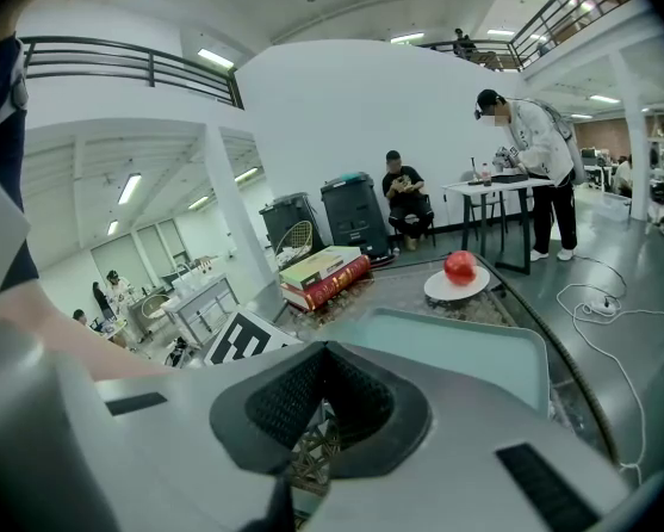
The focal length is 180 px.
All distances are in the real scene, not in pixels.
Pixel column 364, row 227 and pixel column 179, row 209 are 17 ft apart.
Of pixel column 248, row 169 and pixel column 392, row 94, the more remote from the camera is pixel column 248, row 169.
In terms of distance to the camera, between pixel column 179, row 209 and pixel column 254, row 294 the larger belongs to pixel column 179, row 209.
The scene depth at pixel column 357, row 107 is 6 ft.
